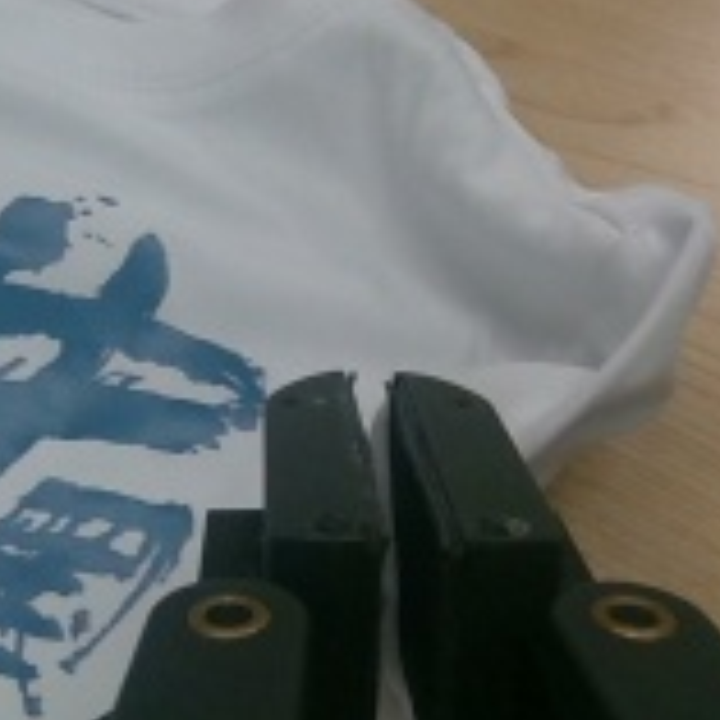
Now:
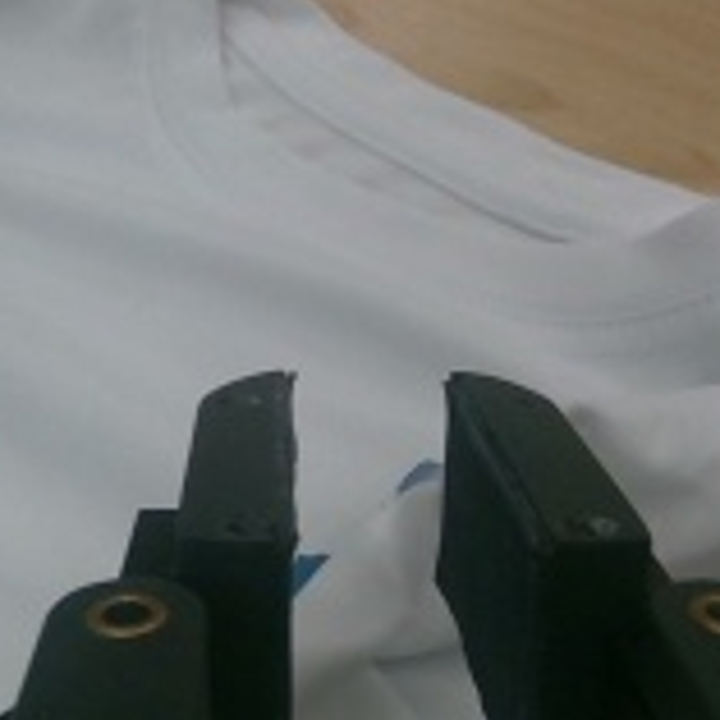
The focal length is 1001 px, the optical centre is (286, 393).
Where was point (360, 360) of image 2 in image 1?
out of view
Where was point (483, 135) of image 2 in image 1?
out of view
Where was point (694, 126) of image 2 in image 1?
out of view
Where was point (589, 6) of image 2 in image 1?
out of view
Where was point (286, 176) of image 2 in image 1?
out of view
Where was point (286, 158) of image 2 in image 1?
out of view
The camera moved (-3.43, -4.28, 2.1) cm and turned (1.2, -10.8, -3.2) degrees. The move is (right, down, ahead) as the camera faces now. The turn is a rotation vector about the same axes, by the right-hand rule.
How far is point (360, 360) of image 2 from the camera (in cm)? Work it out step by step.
Match in image 1: out of view, so can't triangulate
Depth ≈ 17.4 cm
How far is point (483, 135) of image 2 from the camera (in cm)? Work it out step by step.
Match in image 1: out of view, so can't triangulate
Depth ≈ 20.0 cm
